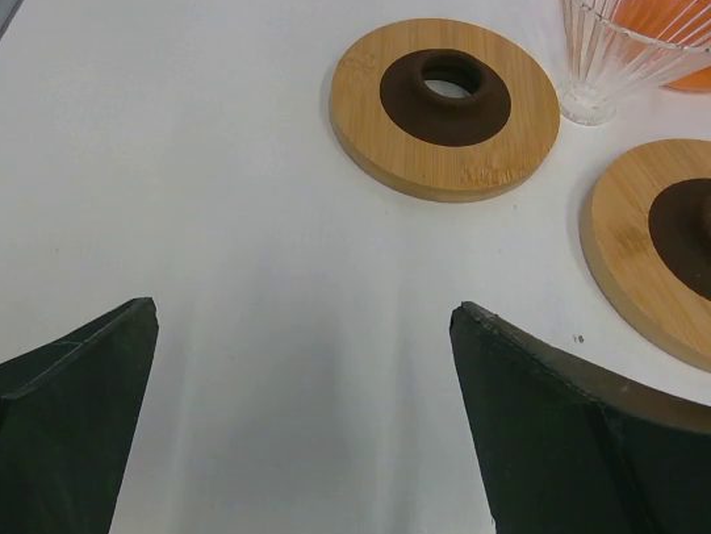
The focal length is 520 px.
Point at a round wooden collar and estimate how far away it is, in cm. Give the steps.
Pixel: (431, 146)
Edges: (331, 109), (557, 109)
Span in the image = 557 − 331 = 226 px
Actual span ≈ 12.0 cm
Distance from the camera = focal length × actual span / span in the image = 520 × 12.0 / 226 = 27.6 cm
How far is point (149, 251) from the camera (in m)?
0.238
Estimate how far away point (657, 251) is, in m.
0.226
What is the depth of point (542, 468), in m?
0.092
